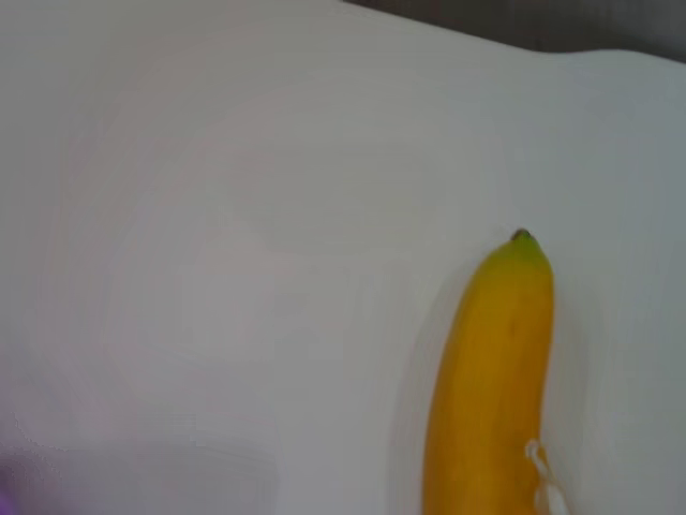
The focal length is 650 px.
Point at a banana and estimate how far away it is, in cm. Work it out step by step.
Pixel: (485, 415)
Edge pixels: (440, 369), (545, 377)
Span in pixels = √((545 - 440)² + (377 - 369)²) = 105 px
Actual span ≈ 3.8 cm
Depth = focal length · actual span / span in pixels = 650 · 3.8 / 105 = 23.5 cm
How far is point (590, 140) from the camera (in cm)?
34.1
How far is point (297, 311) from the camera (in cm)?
28.1
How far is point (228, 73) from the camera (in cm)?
37.6
